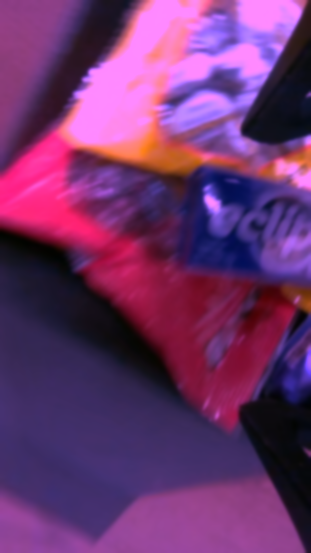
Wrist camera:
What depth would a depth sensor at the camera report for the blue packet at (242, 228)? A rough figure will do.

The depth at the blue packet at (242, 228) is 106 millimeters.

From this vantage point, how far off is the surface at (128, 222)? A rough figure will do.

From the viewpoint of this photo, the surface at (128, 222) is 125 millimeters away.

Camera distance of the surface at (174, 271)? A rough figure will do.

The camera sees the surface at (174, 271) at a depth of 130 millimeters.

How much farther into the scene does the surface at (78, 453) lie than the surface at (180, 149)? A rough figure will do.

Behind the surface at (180, 149), at a greater camera distance, sits the surface at (78, 453), by 145 millimeters.

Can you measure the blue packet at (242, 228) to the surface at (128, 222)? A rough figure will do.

The vector from the blue packet at (242, 228) to the surface at (128, 222) has a length of 49 millimeters.

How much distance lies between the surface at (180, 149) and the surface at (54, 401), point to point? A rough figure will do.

The distance of the surface at (180, 149) from the surface at (54, 401) is about 222 millimeters.

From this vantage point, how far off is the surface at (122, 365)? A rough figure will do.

The estimated depth of the surface at (122, 365) from the camera is 222 millimeters.

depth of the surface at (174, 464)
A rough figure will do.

The z-distance from the camera to the surface at (174, 464) is 248 millimeters.

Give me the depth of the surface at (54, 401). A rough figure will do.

The distance between the lens and the surface at (54, 401) is 234 millimeters.

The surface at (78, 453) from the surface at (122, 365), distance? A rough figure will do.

The estimated distance from the surface at (122, 365) to the surface at (78, 453) is 101 millimeters.

